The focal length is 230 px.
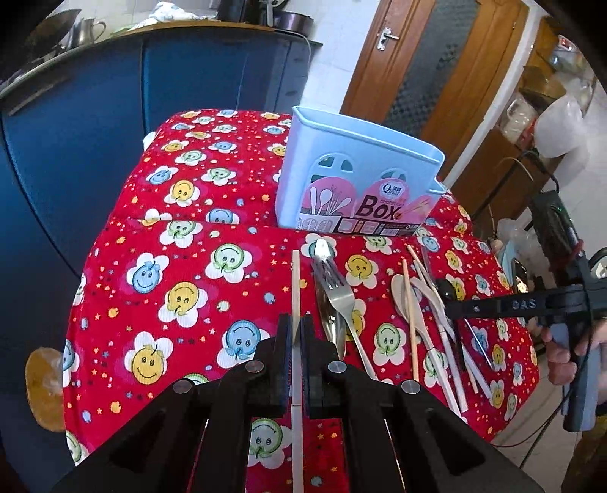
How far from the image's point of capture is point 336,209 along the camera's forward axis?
0.222 metres

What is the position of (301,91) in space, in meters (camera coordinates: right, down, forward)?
(0.018, -1.130, 1.285)

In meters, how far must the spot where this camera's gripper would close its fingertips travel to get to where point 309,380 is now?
0.062

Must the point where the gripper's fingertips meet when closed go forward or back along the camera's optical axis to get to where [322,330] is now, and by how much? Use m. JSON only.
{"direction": "forward", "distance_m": 0.049}

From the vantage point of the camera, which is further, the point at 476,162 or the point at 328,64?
the point at 328,64

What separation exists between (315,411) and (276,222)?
0.721ft

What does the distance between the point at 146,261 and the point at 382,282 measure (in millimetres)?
220

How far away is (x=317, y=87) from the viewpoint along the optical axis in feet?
4.149

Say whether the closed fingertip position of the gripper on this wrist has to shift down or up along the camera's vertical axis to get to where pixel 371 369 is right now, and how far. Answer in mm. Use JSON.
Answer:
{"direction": "down", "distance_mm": 49}

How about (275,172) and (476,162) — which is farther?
(476,162)

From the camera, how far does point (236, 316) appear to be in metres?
0.169

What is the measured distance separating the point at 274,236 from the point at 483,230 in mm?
676

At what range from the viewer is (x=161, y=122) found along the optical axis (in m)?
0.520

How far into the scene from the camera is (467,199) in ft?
3.627

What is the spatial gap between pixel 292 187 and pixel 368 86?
1445 millimetres

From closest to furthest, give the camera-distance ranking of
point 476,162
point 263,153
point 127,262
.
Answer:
point 127,262
point 263,153
point 476,162

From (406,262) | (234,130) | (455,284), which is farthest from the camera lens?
(234,130)

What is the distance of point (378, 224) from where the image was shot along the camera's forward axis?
248 mm

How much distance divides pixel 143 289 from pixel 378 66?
62.63 inches

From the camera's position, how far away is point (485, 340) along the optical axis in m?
0.202

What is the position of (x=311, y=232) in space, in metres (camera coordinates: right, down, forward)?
(0.013, -0.028, 0.238)

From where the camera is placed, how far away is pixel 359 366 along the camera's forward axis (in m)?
0.163

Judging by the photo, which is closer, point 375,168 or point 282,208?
point 375,168

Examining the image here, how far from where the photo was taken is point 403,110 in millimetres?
1161

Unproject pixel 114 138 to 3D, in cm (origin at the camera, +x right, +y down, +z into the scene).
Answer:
(-46.6, -30.7, 39.6)

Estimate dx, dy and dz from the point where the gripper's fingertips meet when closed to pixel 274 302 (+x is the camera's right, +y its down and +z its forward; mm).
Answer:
(-19, -2, 51)

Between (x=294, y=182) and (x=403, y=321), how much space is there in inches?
6.39
